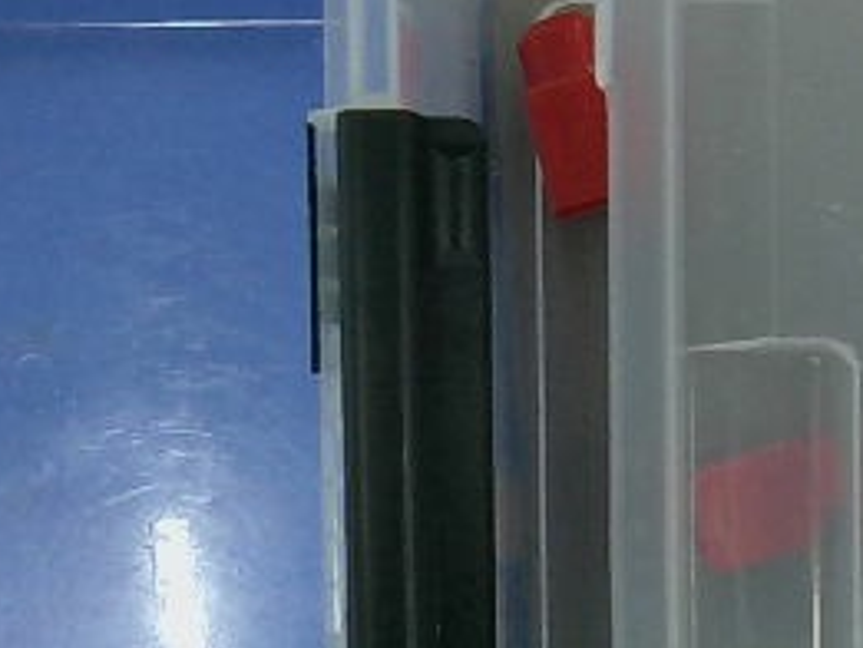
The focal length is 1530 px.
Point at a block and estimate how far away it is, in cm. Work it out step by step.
Pixel: (563, 110)
Edge pixels: (550, 10), (582, 216)
Size in pixels = √((582 − 550)² + (216 − 10)²) = 208 px
Physical size ≈ 6.2 cm
Depth = focal length × physical size ÷ size in pixels = 1530 × 6.2 ÷ 208 = 45.6 cm
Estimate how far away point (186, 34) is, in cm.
48.8
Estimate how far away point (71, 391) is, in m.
0.49
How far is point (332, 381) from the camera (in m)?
0.33
